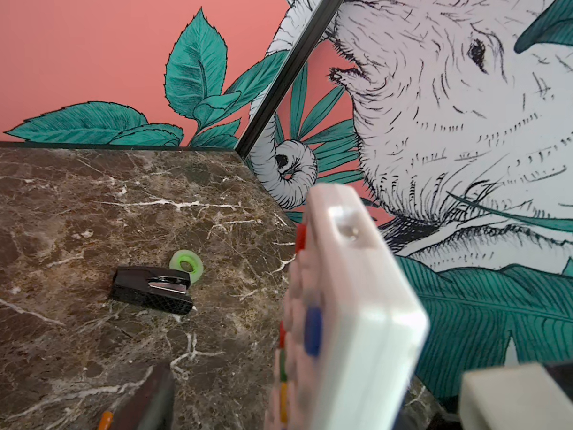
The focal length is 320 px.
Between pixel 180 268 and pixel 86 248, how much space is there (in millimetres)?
130

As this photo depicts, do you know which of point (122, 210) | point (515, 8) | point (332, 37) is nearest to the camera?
point (122, 210)

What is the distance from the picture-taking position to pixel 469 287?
658 mm

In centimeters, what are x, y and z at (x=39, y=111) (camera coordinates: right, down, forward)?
(-39.7, -15.4, 46.1)

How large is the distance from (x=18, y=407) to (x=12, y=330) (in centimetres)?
7.0

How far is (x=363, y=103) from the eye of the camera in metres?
0.719

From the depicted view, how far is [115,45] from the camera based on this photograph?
0.476 meters

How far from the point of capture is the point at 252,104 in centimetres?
81.2

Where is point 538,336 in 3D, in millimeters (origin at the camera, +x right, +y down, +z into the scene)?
(433, 196, 612)

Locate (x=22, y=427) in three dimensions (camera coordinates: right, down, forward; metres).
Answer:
(-0.230, 0.173, 0.263)

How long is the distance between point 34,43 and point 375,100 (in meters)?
0.624

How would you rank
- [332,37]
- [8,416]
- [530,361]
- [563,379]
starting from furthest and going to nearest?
[332,37] → [530,361] → [8,416] → [563,379]

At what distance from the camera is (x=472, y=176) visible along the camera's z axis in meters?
0.628

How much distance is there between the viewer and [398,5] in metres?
0.654

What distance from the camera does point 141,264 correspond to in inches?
17.27

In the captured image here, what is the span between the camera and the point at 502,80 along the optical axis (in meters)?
0.581

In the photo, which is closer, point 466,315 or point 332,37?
point 466,315

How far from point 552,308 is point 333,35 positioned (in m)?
0.653

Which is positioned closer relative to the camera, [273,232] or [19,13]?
[19,13]

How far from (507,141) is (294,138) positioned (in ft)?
1.445

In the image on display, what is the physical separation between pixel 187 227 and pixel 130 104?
251 mm

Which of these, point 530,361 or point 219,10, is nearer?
point 219,10

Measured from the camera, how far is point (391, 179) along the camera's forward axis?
2.323 ft
